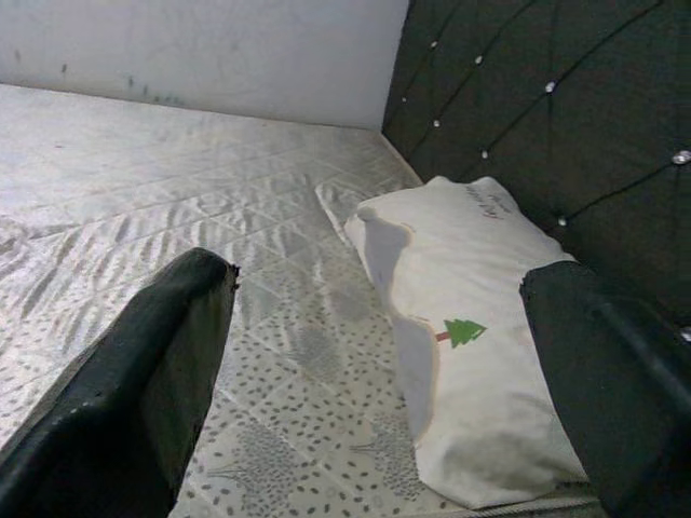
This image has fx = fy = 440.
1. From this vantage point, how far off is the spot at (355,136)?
roughly 146.9 cm
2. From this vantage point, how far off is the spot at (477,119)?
roughly 99.0 cm
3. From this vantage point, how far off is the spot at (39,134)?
roughly 104.2 cm
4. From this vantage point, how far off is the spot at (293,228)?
roughly 89.1 cm
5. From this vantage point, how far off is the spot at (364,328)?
roughly 68.2 cm
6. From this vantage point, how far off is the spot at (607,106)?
roughly 66.5 cm
